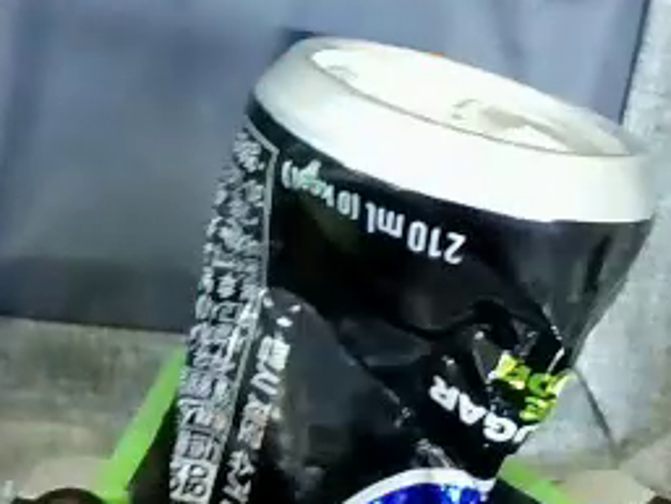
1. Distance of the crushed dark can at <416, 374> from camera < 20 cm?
Yes.
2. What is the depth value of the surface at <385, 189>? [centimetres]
9.6 cm.
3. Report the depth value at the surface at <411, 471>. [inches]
4.0 in.
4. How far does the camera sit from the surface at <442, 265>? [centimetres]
9.7 cm.
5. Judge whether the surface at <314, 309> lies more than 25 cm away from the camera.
No.
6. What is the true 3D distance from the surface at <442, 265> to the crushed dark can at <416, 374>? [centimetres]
1.2 cm.
